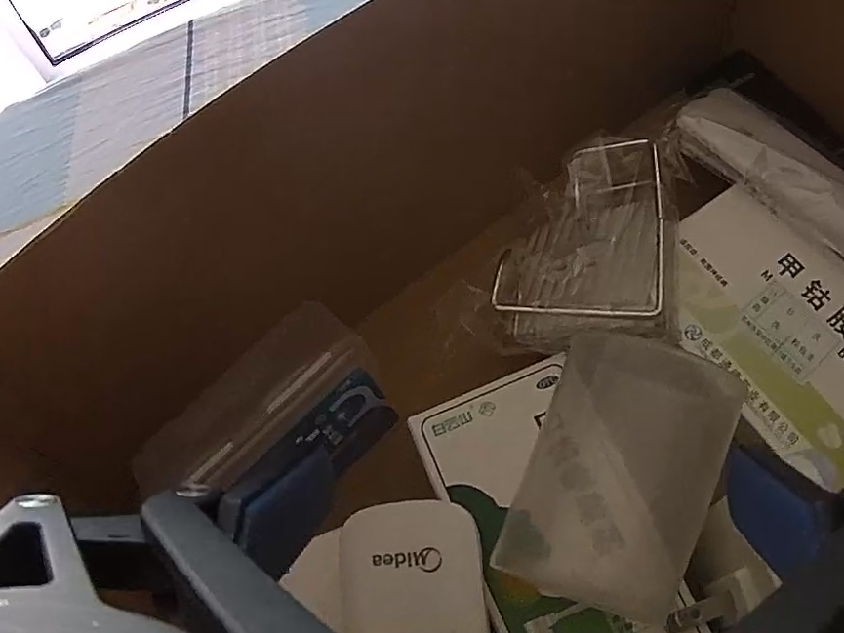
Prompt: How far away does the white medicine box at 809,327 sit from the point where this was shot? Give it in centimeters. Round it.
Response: ~24 cm

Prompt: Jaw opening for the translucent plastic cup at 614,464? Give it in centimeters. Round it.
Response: ~5 cm

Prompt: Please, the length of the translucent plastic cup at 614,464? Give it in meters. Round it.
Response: ~0.08 m

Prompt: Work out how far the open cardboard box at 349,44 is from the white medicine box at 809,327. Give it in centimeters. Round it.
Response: ~17 cm

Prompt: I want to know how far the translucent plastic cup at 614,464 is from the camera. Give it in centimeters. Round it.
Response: ~19 cm

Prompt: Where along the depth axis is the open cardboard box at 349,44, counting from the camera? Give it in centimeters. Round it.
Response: ~19 cm

